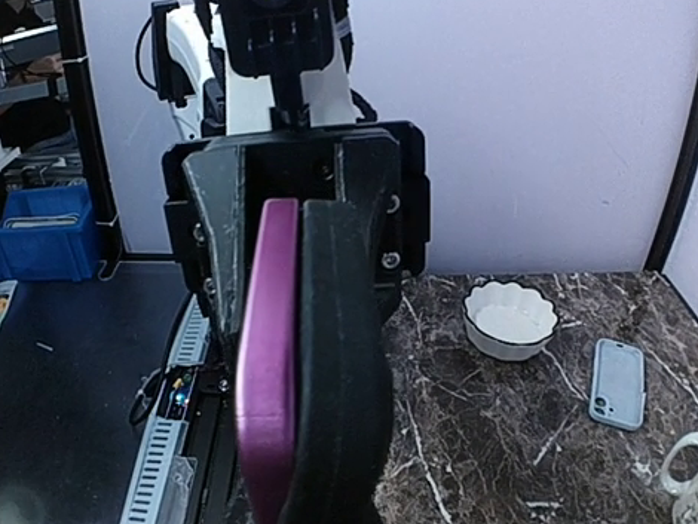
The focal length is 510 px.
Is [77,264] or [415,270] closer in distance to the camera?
[415,270]

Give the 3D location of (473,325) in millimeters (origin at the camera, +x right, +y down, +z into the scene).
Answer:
(168, 86, 674)

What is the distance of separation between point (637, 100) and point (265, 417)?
879 mm

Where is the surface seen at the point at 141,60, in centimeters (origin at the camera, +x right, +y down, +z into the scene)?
(-29.2, -28.9, 64.6)

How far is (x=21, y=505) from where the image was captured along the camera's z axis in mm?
435

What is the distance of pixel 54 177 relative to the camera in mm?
1088

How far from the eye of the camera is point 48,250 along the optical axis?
729mm

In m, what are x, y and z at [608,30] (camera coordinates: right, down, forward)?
(0.409, -0.349, 0.666)

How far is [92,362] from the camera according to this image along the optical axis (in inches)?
24.76

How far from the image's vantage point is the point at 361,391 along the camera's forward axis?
0.064 meters

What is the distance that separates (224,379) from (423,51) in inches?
20.62

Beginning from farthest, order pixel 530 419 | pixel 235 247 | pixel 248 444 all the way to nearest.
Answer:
1. pixel 530 419
2. pixel 235 247
3. pixel 248 444

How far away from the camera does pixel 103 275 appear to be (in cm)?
79.5

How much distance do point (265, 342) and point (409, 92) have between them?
70.2 centimetres

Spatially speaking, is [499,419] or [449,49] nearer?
[499,419]

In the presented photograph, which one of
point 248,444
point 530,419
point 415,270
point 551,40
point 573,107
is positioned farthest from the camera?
point 573,107

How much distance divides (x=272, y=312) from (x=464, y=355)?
639 millimetres

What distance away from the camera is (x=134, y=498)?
1.538 ft

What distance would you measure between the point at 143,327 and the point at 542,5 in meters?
0.752

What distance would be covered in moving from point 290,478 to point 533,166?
814 mm

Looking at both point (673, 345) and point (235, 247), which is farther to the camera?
point (673, 345)

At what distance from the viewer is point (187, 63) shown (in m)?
0.442

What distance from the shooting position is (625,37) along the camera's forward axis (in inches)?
26.41
